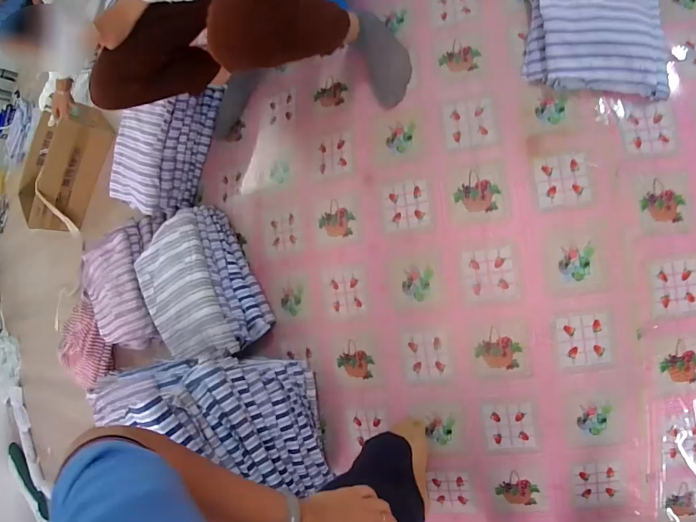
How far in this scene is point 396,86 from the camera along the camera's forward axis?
0.84 metres

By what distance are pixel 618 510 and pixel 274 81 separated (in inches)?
47.44

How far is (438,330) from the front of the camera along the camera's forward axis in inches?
31.42

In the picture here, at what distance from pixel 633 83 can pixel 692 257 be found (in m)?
0.33

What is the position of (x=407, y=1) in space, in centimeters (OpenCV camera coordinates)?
(9.4, -58.5, 86.7)

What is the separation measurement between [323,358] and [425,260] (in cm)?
30.6

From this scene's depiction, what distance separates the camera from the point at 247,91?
3.468 feet

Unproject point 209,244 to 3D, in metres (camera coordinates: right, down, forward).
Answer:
(-0.323, -0.038, 0.980)

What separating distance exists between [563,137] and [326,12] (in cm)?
46.5

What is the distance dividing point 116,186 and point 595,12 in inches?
46.86

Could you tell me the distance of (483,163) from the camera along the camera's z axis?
762 millimetres

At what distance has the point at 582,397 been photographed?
66.1 centimetres

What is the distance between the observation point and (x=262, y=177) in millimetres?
1010

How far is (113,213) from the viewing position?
1455 millimetres

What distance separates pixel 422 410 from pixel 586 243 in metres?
0.44

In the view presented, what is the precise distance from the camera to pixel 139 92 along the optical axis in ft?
2.63

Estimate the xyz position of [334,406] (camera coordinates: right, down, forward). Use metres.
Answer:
(-0.040, 0.304, 0.904)

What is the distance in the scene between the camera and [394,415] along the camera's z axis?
0.84 metres
